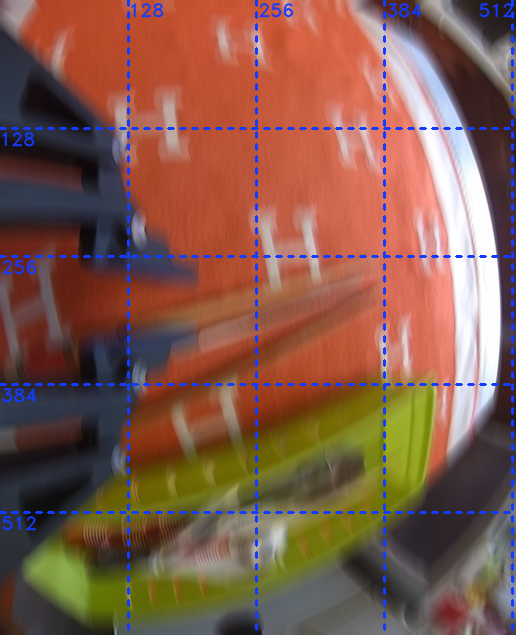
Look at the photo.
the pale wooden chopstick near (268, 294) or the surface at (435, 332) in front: The pale wooden chopstick near (268, 294).
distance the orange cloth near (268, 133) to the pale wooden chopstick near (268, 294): 10.2 cm.
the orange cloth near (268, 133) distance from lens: 14.4 cm.
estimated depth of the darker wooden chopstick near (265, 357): 15.1 cm.
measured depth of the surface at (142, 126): 11.5 cm.
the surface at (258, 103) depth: 13.9 cm.
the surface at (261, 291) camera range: 14.8 cm.
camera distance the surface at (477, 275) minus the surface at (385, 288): 6.7 cm.
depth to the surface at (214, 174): 13.4 cm.
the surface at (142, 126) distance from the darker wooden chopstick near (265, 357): 14.9 cm.
